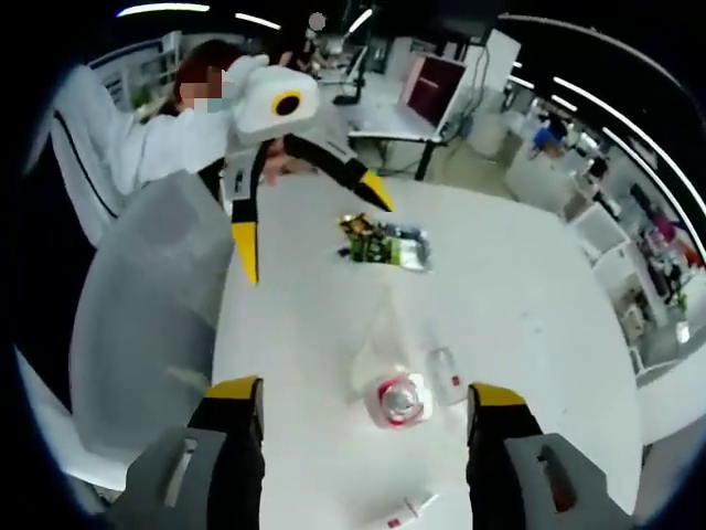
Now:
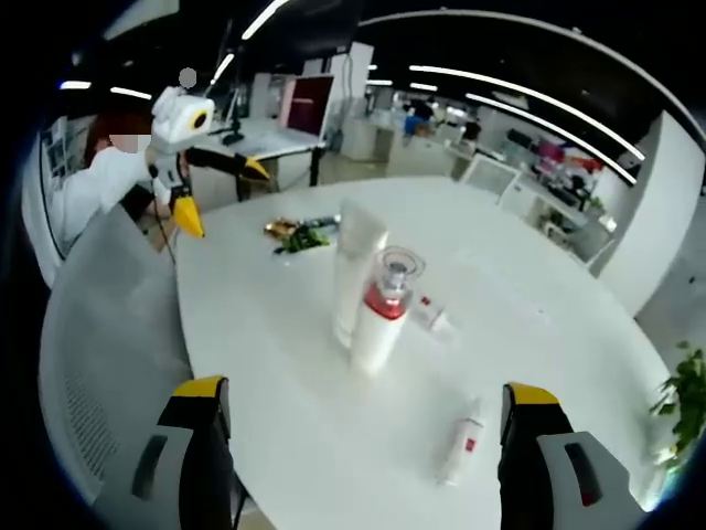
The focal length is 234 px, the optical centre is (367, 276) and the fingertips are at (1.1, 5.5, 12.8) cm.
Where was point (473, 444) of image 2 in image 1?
[397, 524]
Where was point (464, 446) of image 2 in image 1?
[387, 522]
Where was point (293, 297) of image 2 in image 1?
[334, 315]
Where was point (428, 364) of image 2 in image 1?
[416, 438]
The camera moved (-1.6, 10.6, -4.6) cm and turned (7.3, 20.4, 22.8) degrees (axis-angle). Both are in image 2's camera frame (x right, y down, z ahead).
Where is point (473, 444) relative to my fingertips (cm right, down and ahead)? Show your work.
Match in image 1: (397, 524)
Lens distortion: too large to triangulate
Depth ≈ 19.1 cm
Right of the camera ≈ 11.9 cm
Down from the camera ≈ 18.8 cm
From the fingertips = (right, down, depth) − fingertips = (11.9, 18.8, 19.1) − (1.1, 5.5, 12.8) = (10.8, 13.3, 6.3) cm
Between the fingers? no
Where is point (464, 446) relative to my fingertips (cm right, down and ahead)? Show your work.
Match in image 1: (387, 522)
Lens distortion: too large to triangulate
Depth ≈ 18.9 cm
Right of the camera ≈ 10.6 cm
Down from the camera ≈ 18.7 cm
From the fingertips = (right, down, depth) − fingertips = (10.6, 18.7, 18.9) − (1.1, 5.5, 12.8) = (9.5, 13.2, 6.1) cm
Between the fingers? no
